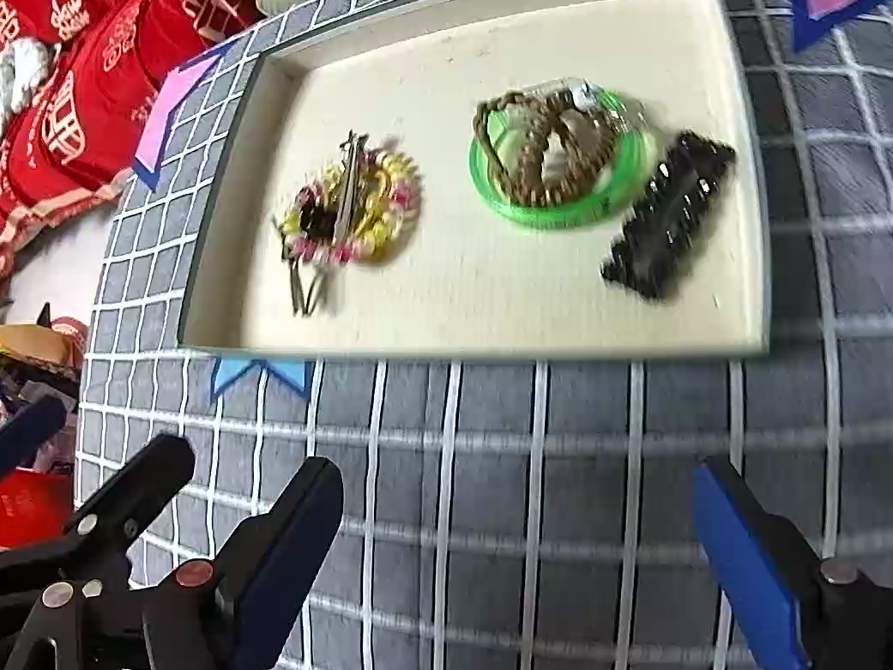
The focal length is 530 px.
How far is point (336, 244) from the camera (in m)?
0.25
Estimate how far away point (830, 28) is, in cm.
20.6
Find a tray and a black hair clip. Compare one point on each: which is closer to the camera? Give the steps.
Tray: pixel (640, 21), depth ≈ 24.1 cm
Black hair clip: pixel (664, 222), depth ≈ 20.5 cm
Comparison: 20.5 < 24.1
Closer to the camera: black hair clip
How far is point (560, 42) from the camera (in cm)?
25.3
